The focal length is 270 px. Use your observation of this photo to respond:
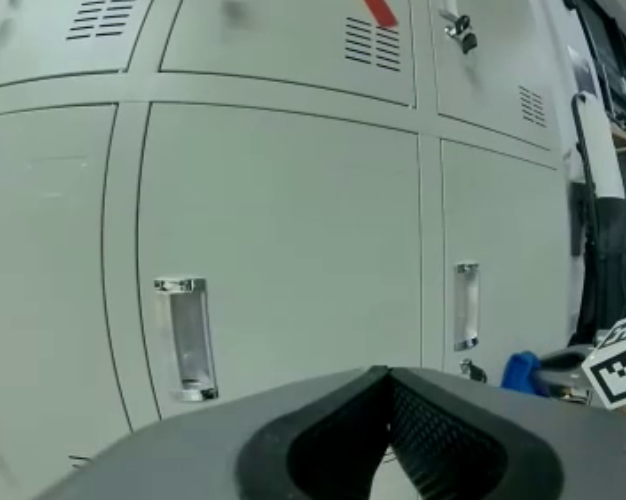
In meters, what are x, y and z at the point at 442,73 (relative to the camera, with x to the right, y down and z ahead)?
(0.148, -0.220, 0.264)

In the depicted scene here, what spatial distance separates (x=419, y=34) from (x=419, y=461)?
1.312 ft

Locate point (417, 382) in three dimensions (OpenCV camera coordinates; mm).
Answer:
(37, 50, 89)

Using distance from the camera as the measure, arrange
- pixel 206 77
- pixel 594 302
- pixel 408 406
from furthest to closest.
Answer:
pixel 594 302
pixel 206 77
pixel 408 406

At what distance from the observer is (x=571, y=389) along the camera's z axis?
20.8 cm

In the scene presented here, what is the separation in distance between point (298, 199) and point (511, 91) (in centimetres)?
36.5

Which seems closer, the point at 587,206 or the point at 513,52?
the point at 513,52

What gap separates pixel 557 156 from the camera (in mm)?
316

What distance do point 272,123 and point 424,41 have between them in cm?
22.4

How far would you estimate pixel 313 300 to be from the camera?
238 mm

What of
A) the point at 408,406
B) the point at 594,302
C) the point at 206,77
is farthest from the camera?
the point at 594,302

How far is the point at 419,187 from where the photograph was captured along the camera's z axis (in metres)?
0.26

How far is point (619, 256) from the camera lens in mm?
631

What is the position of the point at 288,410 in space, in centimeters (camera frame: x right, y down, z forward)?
(-1.0, 5.1, 8.1)

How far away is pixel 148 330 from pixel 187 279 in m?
0.05

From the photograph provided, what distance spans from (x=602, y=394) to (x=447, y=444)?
290 millimetres

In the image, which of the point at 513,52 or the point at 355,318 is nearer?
the point at 355,318

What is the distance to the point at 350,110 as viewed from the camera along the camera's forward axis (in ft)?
0.79

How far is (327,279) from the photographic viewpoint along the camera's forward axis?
0.787 ft

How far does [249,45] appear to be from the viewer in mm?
220

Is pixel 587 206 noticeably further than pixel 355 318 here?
Yes

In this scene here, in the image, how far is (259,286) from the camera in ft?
0.75

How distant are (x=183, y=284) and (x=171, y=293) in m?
0.01
